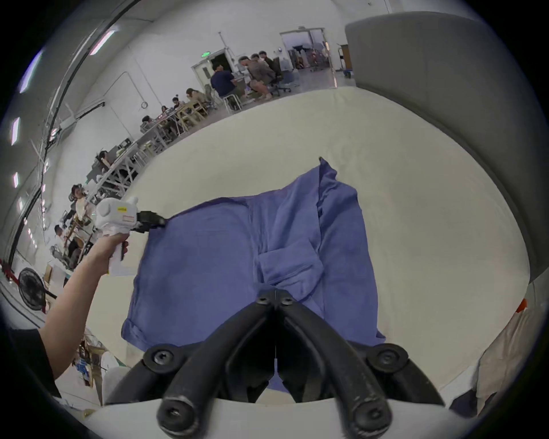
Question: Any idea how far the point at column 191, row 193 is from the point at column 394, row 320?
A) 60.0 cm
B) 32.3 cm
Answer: A)

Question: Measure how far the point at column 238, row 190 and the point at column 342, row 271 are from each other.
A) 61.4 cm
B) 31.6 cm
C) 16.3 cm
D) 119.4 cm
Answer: B)

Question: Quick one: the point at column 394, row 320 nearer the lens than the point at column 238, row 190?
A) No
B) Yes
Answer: B)

